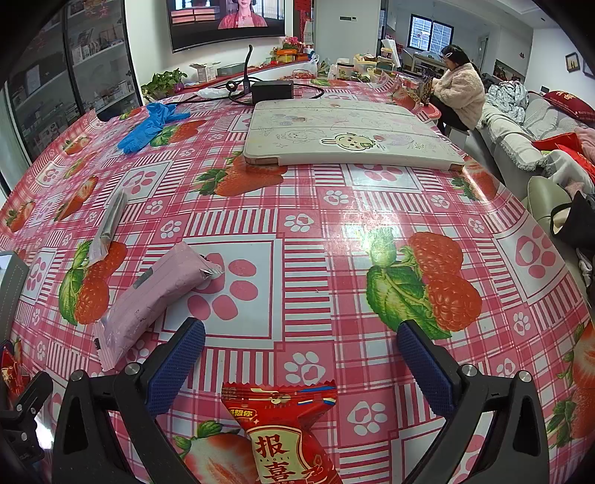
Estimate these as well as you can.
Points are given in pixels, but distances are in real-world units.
From the point at [398, 257] to the point at [345, 159] it is 105 millimetres.
The point at [356, 267] appears at a camera distance of 130 millimetres.
Between the point at [398, 411] and the point at [190, 217], the one that lies farther from the camera is the point at [190, 217].
The camera sees the point at [433, 331] at a depth of 105 millimetres.
